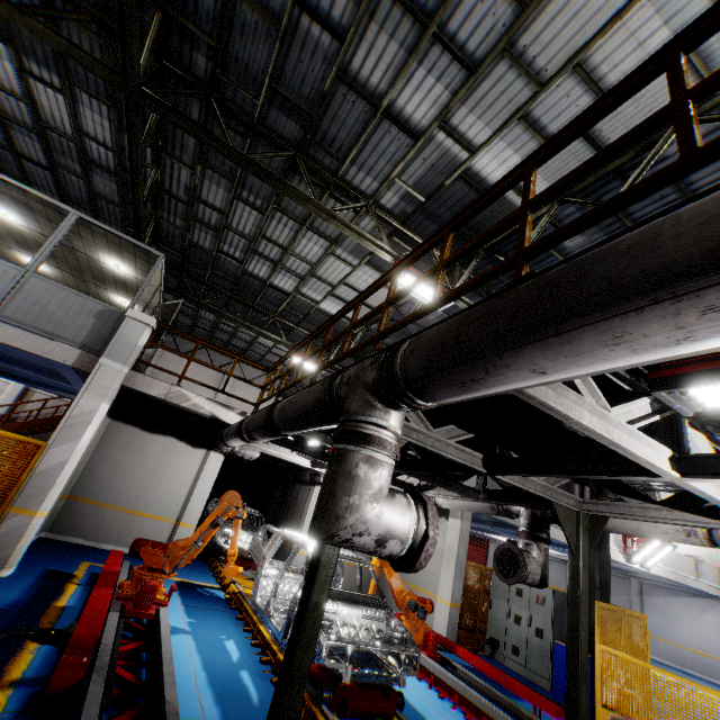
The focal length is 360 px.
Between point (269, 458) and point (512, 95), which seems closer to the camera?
point (512, 95)

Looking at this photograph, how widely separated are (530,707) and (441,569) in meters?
3.85

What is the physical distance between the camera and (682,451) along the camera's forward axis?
9.80 feet

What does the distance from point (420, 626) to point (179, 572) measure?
6551mm

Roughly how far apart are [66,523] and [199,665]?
7.15m

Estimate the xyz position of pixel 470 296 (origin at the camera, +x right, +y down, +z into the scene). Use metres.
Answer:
(3.28, -1.88, 10.66)

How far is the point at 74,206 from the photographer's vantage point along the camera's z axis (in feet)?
38.7

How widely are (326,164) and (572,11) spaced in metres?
4.75

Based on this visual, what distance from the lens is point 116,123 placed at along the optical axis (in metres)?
8.30

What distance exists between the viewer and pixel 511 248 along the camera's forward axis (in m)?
8.66

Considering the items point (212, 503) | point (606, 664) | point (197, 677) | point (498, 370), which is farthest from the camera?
point (212, 503)

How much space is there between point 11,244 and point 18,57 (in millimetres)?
5457

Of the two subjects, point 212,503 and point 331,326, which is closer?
point 331,326

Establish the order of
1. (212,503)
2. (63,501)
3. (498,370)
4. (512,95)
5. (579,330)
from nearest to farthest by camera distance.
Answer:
(579,330) → (498,370) → (512,95) → (63,501) → (212,503)

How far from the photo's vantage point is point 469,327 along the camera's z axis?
189 cm

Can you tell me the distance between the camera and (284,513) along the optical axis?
15.0m

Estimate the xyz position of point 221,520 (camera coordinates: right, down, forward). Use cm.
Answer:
(-257, 297, 666)

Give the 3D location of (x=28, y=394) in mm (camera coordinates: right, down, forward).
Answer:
(-14984, 1552, 16281)

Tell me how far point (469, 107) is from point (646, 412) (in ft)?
18.9

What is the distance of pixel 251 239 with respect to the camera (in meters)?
10.9

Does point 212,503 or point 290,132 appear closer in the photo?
point 290,132

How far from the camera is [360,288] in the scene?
1176cm

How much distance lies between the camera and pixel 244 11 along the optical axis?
579cm
